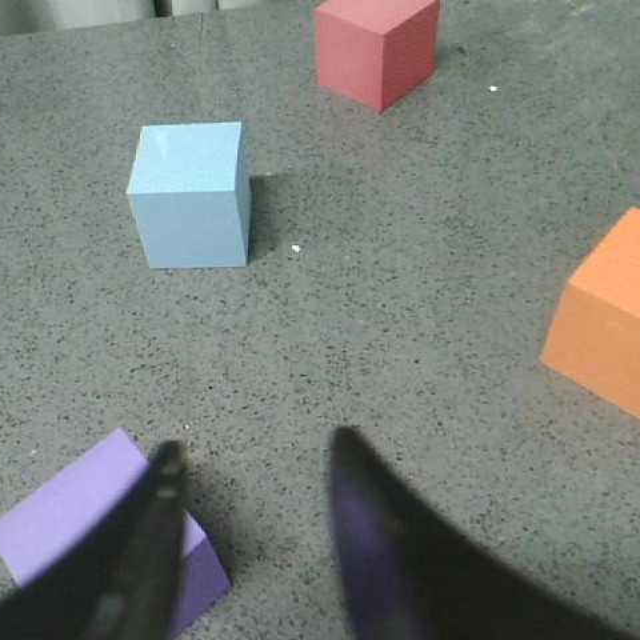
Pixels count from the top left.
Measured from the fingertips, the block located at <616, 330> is 226 millimetres away.
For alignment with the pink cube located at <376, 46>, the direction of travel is right.
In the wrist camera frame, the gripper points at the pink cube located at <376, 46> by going up.
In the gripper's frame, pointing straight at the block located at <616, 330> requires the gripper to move down.
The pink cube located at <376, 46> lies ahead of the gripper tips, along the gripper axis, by 374 millimetres.
